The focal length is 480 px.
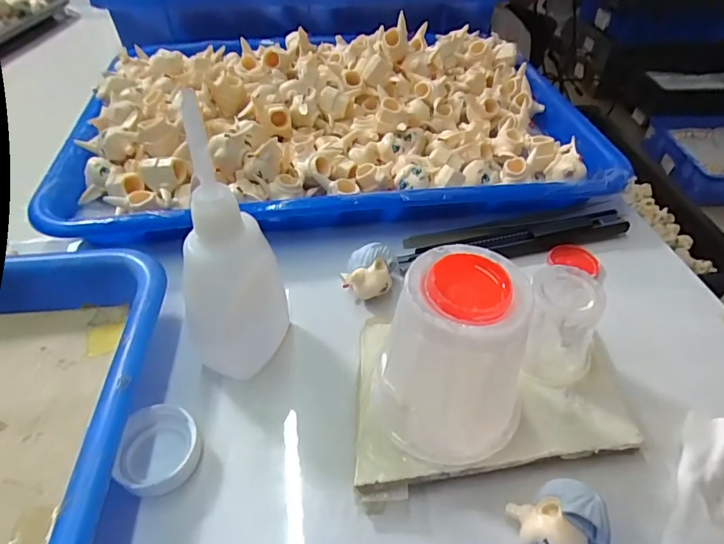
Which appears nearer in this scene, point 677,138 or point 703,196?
point 703,196

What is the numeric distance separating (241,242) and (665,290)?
21.8cm

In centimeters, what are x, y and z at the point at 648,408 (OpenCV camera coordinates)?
(11.6, 5.5, 19.4)

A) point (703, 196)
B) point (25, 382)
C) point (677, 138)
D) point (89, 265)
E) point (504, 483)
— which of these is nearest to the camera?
point (504, 483)

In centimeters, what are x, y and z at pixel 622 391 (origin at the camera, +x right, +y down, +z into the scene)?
(10.8, 4.9, 19.8)

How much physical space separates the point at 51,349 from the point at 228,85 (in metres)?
0.183

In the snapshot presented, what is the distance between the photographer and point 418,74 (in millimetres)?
335

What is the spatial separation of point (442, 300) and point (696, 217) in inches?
27.13

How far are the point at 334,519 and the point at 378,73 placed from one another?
273mm

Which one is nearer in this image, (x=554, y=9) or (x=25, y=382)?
(x=25, y=382)

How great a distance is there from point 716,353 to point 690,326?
0.016 metres

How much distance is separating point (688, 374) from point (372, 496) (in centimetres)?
15.0

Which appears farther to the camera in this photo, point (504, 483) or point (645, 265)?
point (645, 265)

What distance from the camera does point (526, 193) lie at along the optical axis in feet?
0.867

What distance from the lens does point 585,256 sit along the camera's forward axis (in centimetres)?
25.9

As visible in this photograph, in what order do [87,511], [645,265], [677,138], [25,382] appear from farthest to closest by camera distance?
1. [677,138]
2. [645,265]
3. [25,382]
4. [87,511]

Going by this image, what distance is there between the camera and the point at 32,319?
21.9cm

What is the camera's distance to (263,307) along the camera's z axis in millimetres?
192

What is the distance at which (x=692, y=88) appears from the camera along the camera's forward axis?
189.7 centimetres

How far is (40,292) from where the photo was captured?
0.219m

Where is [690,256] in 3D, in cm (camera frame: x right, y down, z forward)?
(42.7, -2.0, 62.3)

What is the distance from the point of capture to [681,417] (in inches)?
7.49

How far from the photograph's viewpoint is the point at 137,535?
15.9cm
